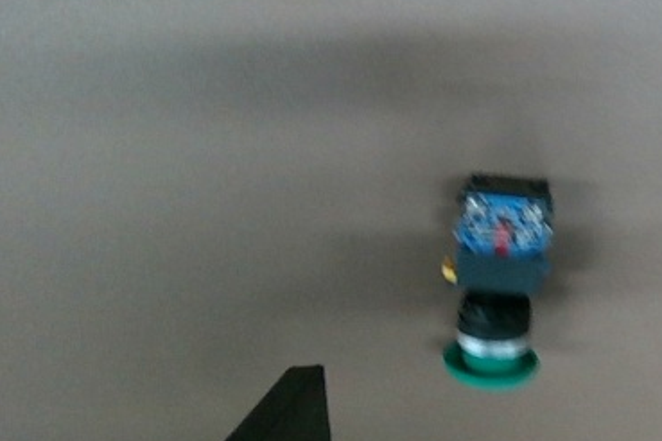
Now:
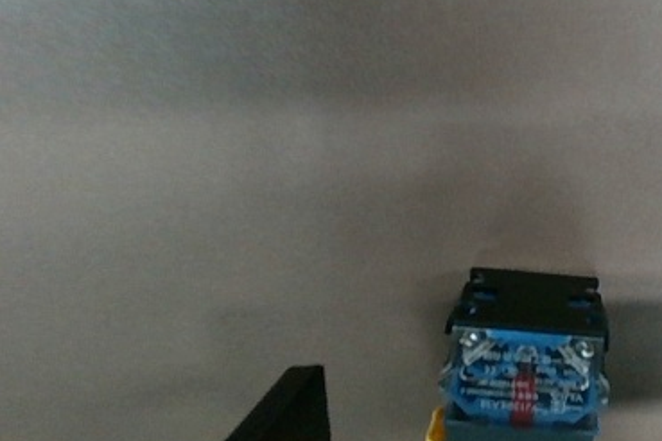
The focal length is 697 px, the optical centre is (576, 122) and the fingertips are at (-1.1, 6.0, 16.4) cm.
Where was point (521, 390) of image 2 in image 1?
[501, 235]
